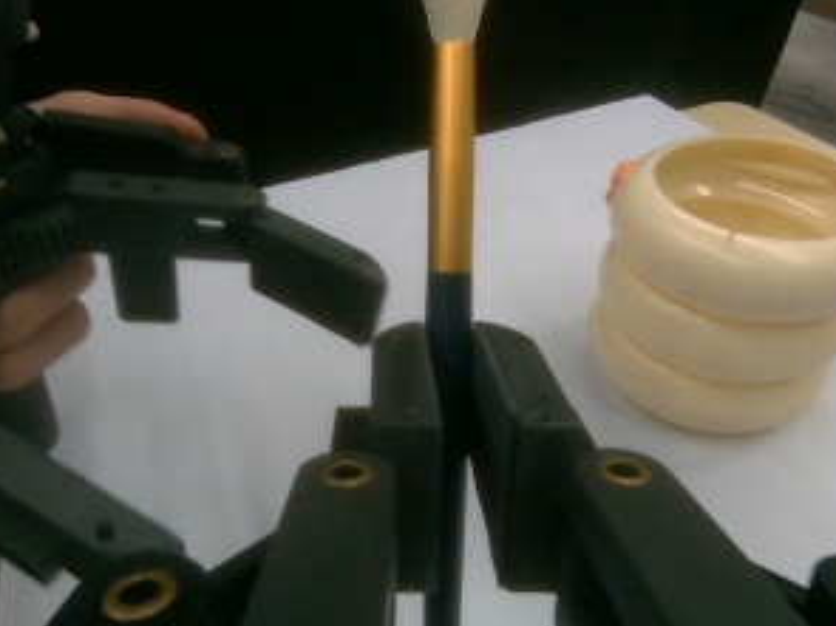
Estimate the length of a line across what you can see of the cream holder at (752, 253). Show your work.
Real size ≈ 12.4 cm
Opposite edges: (723, 431), (771, 140)
Apparent size = sqrt((771 - 723)^2 + (431 - 140)^2) = 295 px
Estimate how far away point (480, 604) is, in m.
0.220
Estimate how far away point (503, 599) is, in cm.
22.1
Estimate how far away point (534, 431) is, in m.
0.069
